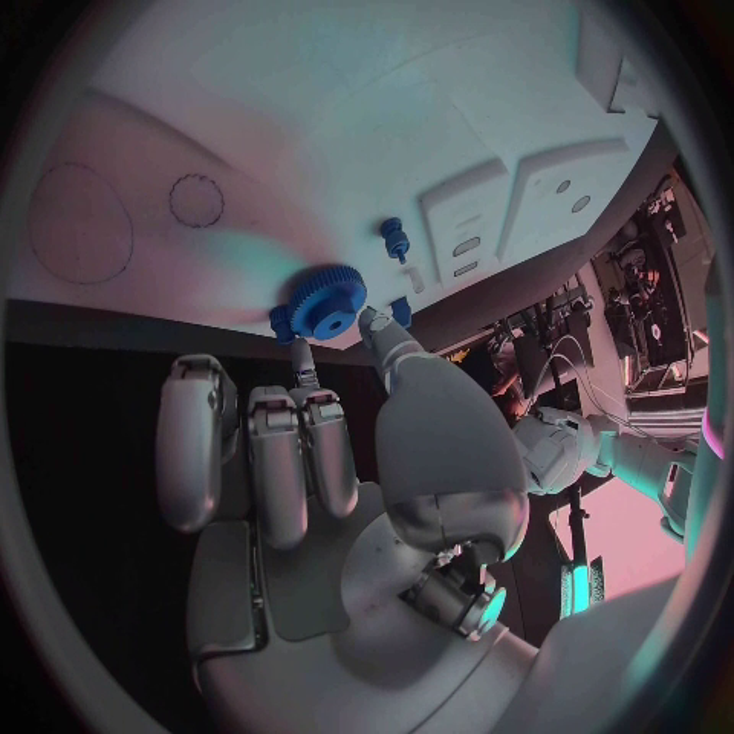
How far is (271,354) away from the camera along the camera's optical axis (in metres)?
0.26

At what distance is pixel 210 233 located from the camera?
0.07m

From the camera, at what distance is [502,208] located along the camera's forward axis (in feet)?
0.35

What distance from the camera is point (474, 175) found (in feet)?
0.27

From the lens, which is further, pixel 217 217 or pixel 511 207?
pixel 511 207

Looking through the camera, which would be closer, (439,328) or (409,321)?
(409,321)

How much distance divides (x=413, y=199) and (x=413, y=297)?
0.422 ft

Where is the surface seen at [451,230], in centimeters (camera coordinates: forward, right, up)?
(11.5, 5.9, 7.1)

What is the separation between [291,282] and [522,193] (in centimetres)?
16.1

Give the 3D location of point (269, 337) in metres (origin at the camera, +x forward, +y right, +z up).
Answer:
(0.210, -0.099, 0.026)

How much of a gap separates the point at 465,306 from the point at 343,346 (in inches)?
8.35

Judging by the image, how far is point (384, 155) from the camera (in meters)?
0.07

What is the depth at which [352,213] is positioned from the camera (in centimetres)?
9.6

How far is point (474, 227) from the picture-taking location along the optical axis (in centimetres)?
11.6

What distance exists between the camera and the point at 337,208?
91mm

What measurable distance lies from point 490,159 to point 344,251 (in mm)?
96

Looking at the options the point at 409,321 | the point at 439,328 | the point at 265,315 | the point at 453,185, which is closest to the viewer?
the point at 453,185
